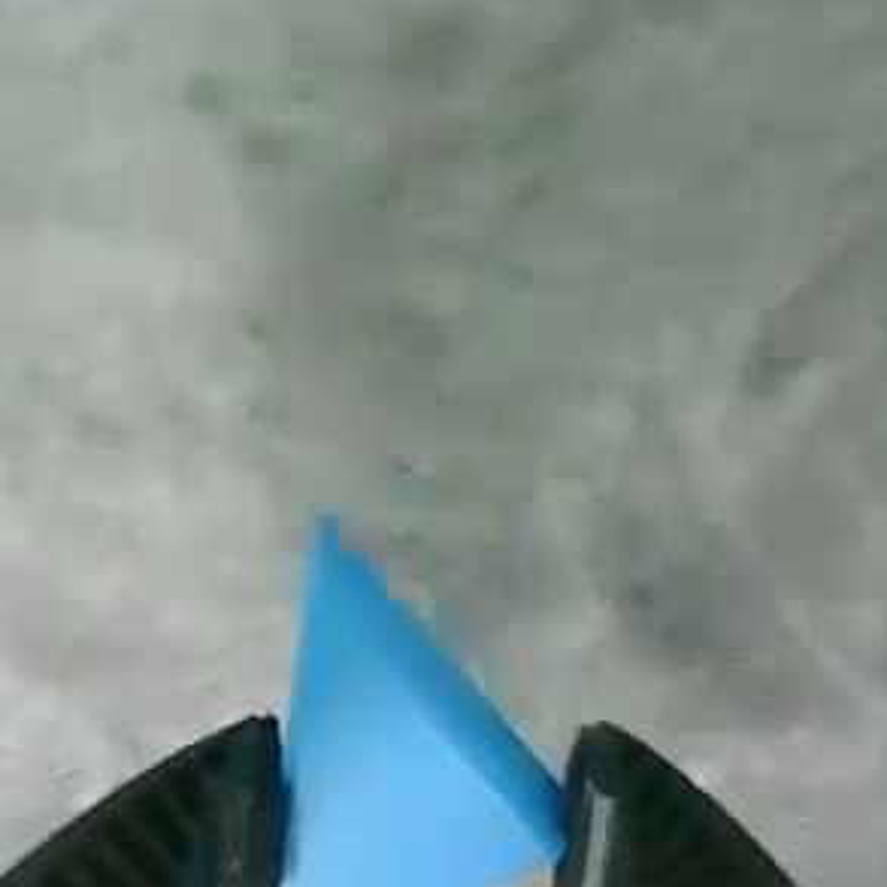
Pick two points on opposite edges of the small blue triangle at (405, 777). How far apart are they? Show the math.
Real size ≈ 2.4 cm
Opposite edges: (283, 761), (559, 799)
Size in the image = √((559 - 283)² + (799 - 761)²) = 279 px
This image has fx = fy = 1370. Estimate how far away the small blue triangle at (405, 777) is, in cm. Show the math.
Depth = focal length × real size / size in the image = 1370 × 2.4 / 279 = 11.8 cm
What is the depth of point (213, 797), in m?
0.113
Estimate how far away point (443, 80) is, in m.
0.108
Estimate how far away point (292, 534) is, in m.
0.129
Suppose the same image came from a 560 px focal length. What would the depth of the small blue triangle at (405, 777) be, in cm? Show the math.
Depth = focal length × real size / size in the image = 560 × 2.4 / 279 = 4.8 cm
